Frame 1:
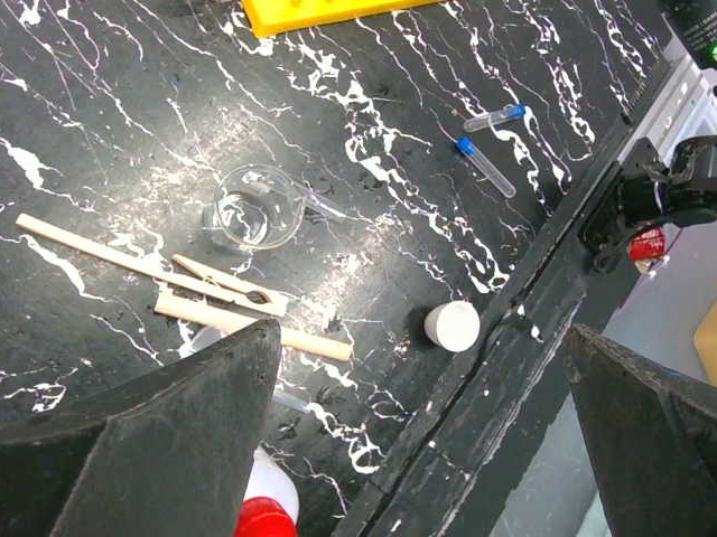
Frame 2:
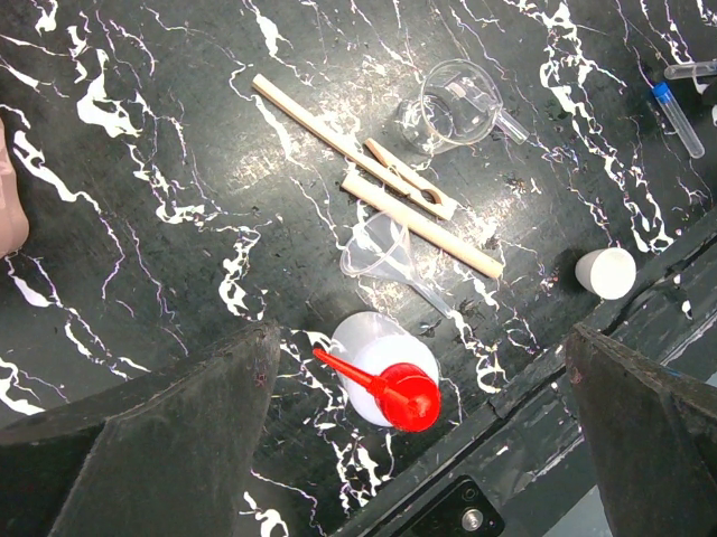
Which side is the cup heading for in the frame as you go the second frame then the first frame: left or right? left
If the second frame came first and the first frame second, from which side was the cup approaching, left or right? right
